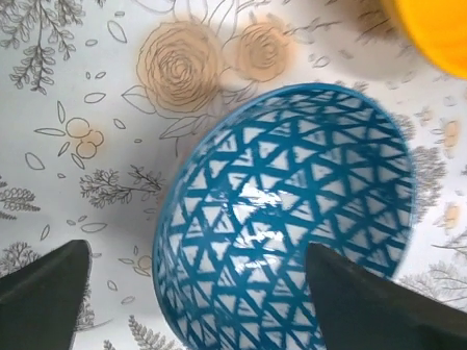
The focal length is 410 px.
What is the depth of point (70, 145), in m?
0.171
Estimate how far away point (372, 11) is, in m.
0.204
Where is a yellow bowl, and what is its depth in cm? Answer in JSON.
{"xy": [465, 4], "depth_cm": 19.9}
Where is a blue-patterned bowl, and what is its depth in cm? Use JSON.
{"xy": [308, 164], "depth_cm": 19.5}
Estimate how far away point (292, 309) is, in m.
0.194
